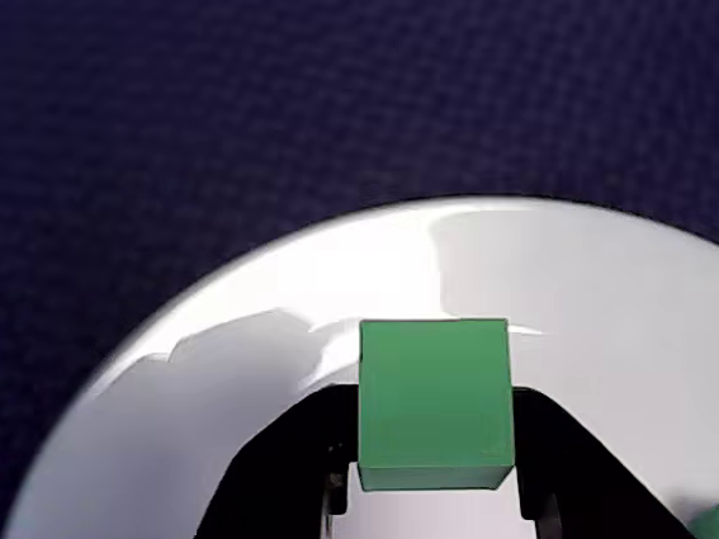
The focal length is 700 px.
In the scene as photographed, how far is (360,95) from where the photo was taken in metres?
0.19

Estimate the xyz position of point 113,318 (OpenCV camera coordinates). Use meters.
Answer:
(-0.068, 0.013, 0.179)

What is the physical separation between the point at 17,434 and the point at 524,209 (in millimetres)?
151

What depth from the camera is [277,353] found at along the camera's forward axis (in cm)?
15.9

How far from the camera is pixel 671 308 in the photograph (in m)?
0.17

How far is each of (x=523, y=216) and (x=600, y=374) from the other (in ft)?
0.15

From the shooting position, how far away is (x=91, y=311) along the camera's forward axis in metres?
0.18

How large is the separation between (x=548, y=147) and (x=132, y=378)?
0.426 ft

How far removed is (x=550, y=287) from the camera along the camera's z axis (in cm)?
16.9

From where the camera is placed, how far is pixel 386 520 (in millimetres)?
166

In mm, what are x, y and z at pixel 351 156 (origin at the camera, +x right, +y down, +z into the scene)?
(-2, -31, 191)

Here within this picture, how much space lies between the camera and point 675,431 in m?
0.17

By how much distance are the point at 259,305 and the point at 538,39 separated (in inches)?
4.58

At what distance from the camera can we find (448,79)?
0.640 feet

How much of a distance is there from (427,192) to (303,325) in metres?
0.06

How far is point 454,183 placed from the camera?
190mm

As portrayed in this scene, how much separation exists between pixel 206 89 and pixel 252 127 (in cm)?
1.9

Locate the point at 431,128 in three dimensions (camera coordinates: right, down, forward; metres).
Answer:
(0.020, -0.040, 0.193)
